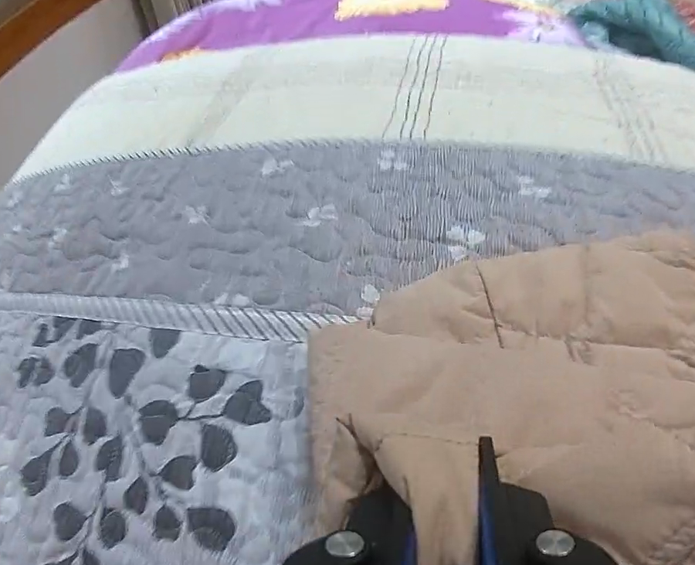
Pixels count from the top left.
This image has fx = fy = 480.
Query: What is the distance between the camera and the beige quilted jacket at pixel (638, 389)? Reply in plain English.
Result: The distance between the lens and the beige quilted jacket at pixel (638, 389) is 14.2 cm.
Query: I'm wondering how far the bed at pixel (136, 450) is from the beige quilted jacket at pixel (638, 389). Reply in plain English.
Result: distance from the beige quilted jacket at pixel (638, 389) to the bed at pixel (136, 450) is roughly 22.7 cm
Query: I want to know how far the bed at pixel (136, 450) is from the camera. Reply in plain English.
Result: The z-distance from the camera to the bed at pixel (136, 450) is 20.9 cm.
